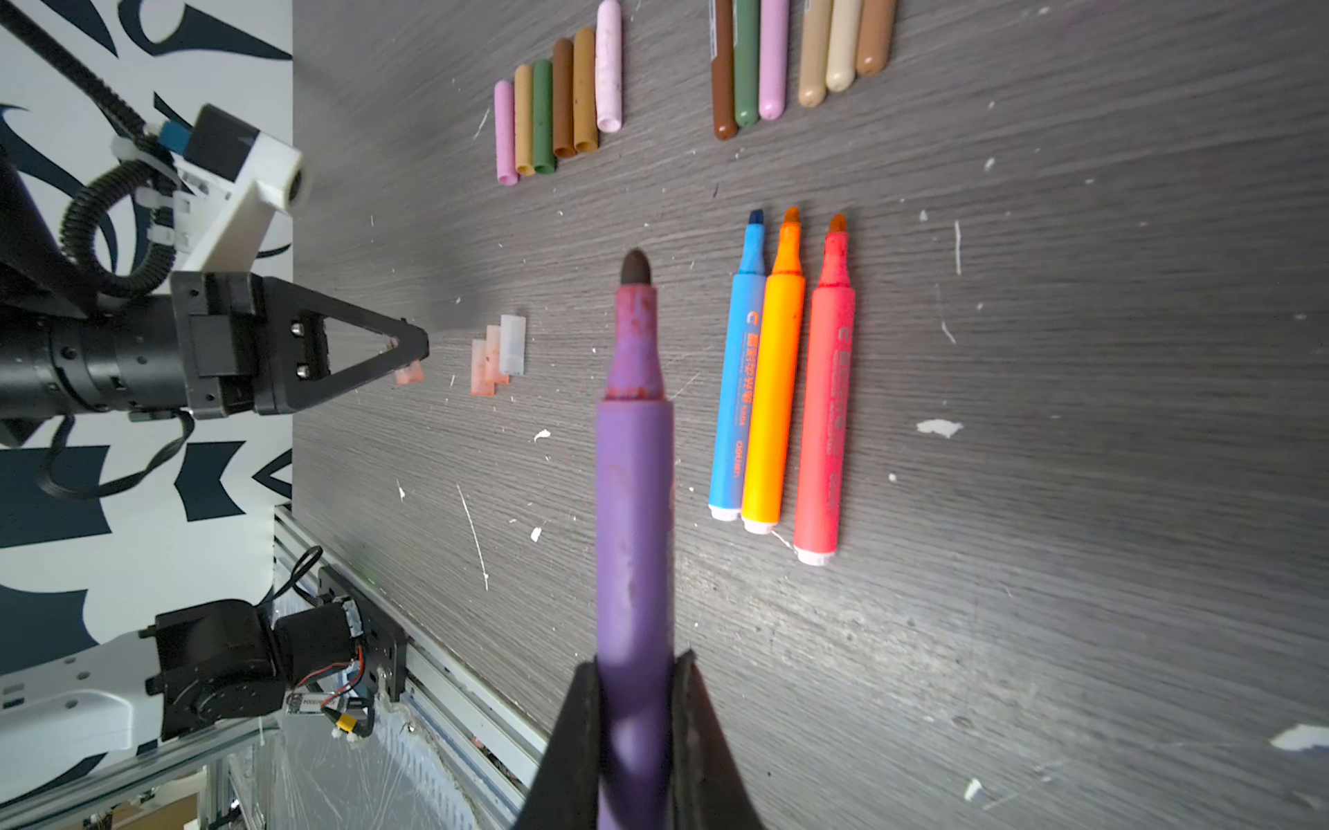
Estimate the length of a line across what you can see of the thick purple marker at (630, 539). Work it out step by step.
True size: about 1.3 cm
Edges: (597, 539), (673, 539)
Size in pixels = 673 - 597 = 76 px
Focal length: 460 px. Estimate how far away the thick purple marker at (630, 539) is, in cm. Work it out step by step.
Distance from the camera = focal length * true size / size in pixels = 460 * 1.3 / 76 = 7.9 cm
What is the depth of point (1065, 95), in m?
0.139
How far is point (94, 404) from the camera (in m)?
0.229
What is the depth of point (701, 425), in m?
0.222
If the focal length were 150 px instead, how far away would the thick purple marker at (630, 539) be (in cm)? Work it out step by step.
Distance from the camera = focal length * true size / size in pixels = 150 * 1.3 / 76 = 2.6 cm
